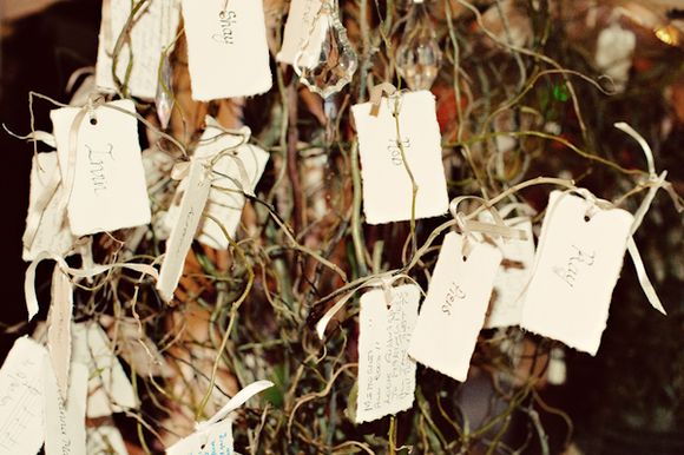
Based on this photo, what's the distance between the paper tag @ (576, 271) and the crystal pendant @ (164, 93)? 29.4 cm.
Tell me the actual length of the paper tag @ (576, 271). 8.4 cm.
Planning a pinch grasp on the paper tag @ (576, 271): how wide is it? 4.9 cm.
Quick question, how long is the crystal pendant @ (164, 93)? 4.8 cm.
